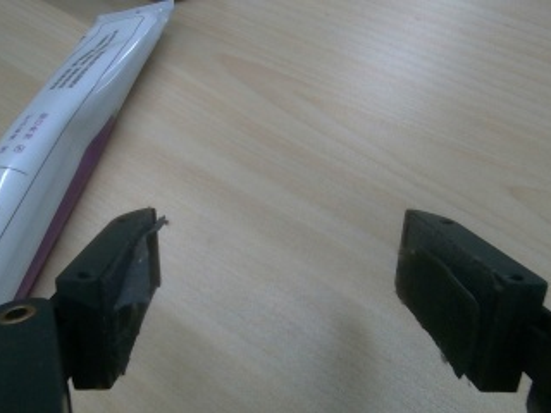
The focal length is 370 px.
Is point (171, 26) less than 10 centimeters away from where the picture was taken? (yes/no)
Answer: No.
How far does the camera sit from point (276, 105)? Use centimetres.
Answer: ~17.8 centimeters.
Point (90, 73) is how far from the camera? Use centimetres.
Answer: ~14.6 centimeters.
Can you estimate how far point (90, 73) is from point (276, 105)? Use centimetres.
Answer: ~8.2 centimeters.
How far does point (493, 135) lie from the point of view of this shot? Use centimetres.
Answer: ~17.9 centimeters.
